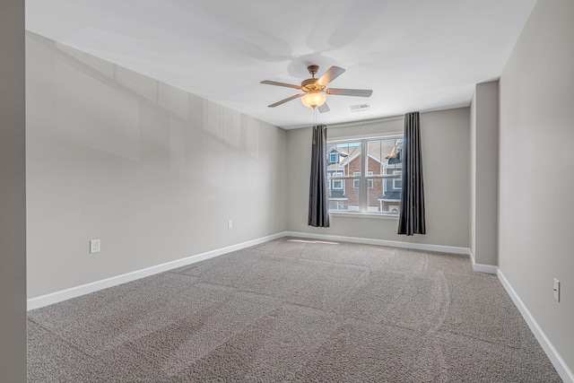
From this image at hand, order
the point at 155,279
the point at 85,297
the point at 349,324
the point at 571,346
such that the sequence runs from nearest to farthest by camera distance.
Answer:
the point at 571,346
the point at 349,324
the point at 85,297
the point at 155,279

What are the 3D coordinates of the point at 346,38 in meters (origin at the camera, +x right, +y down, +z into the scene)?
(0.51, -1.32, 2.45)

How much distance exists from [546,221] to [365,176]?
144 inches

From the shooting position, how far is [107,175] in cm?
292

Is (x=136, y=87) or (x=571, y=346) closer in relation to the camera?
(x=571, y=346)

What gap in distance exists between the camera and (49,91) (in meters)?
2.50

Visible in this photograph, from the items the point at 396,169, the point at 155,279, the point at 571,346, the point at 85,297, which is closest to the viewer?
the point at 571,346

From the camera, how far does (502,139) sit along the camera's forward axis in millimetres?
3096

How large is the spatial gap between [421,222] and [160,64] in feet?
14.3

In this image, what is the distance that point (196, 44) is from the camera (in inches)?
101

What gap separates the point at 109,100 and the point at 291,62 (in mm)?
1914

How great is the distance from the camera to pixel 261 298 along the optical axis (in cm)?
267

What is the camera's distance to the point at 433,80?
11.2 ft

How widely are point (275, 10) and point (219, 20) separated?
46 centimetres

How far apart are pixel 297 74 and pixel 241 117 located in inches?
72.1

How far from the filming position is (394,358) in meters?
1.72

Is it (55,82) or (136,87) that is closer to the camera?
(55,82)

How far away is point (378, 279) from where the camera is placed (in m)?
3.24

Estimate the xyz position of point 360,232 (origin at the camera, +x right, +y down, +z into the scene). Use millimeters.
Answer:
(1375, 776, 5371)

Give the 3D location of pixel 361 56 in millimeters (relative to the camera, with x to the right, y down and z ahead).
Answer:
(733, -1318, 2797)

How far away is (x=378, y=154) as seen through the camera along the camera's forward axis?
17.7 ft

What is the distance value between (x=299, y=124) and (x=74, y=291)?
4322 mm

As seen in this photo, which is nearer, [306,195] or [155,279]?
[155,279]
